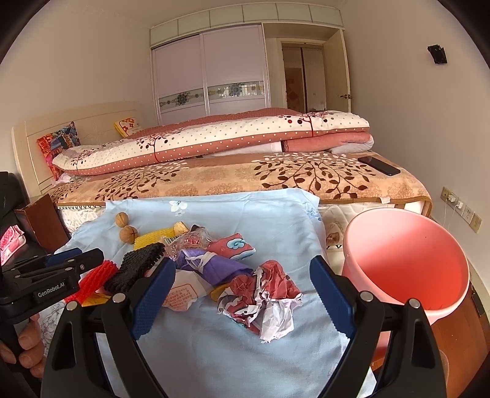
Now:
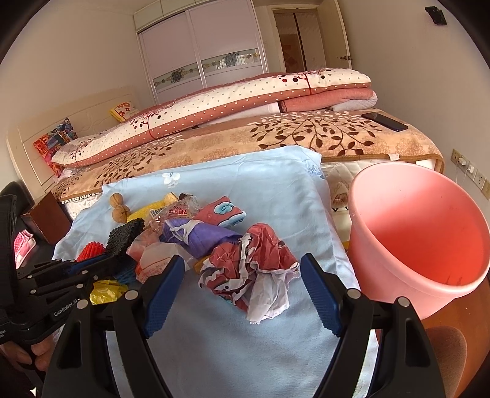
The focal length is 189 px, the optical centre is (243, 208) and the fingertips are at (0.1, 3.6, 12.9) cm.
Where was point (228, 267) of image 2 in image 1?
[246, 295]
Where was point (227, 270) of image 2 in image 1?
[245, 297]
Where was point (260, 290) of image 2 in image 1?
[271, 315]
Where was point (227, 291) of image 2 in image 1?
[244, 315]
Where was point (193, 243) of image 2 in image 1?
[208, 273]
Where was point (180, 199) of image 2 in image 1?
[193, 230]
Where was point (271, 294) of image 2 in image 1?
[279, 318]
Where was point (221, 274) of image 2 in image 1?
[241, 301]
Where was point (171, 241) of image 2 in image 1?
[186, 269]
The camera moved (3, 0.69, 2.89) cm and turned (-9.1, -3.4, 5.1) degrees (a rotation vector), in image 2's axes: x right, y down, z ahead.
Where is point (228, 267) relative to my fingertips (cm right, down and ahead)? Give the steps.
Same point in image 1: (246, 295)
Lens distortion: small
With the camera's turn undone = (246, 295) rotated by (9.1, 3.4, -5.1) degrees = (263, 260)
Shift in x = 263 - 228 = 35 px
Pixels from centre = 263 - 243 = 20 px
Depth = (focal length * move right - pixels from centre * move ahead) / shift = (189 * 3 - 20 * 2.89) / 35 = (567 - 57.8) / 35 = 509.2 / 35 = 14.5 cm
Right of the camera ≈ -1.2 cm
Down from the camera ≈ 4.7 cm
From the fingertips = (right, down, depth) - fingertips = (-1.2, 4.7, 14.5) - (0.1, 3.6, 12.9) = (-1.3, 1.1, 1.6) cm
Between the fingers? maybe
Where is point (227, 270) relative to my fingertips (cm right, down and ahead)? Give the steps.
Same point in image 1: (245, 297)
Lens distortion: small
With the camera's turn undone = (245, 297) rotated by (9.1, 3.4, -5.1) degrees = (262, 262)
Shift in x = 262 - 227 = 35 px
Pixels from centre = 262 - 243 = 19 px
Depth = (focal length * move right - pixels from centre * move ahead) / shift = (189 * 3 - 19 * 2.89) / 35 = (567 - 54.91) / 35 = 512.09 / 35 = 14.6 cm
Right of the camera ≈ -1.3 cm
Down from the camera ≈ 5.0 cm
From the fingertips = (right, down, depth) - fingertips = (-1.3, 5.0, 14.6) - (0.1, 3.6, 12.9) = (-1.4, 1.4, 1.7) cm
Between the fingers? maybe
